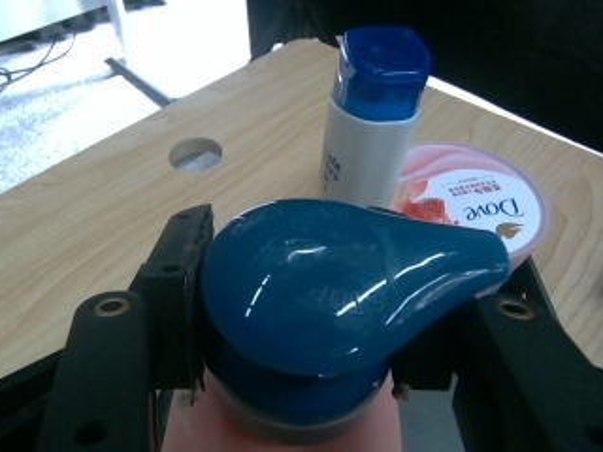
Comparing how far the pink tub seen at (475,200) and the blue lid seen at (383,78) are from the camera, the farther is the pink tub.
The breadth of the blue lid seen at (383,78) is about 3.4 centimetres.
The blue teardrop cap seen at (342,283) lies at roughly 7.0 centimetres from the camera.
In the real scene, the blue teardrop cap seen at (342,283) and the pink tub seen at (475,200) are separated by 20.1 centimetres, point to point.
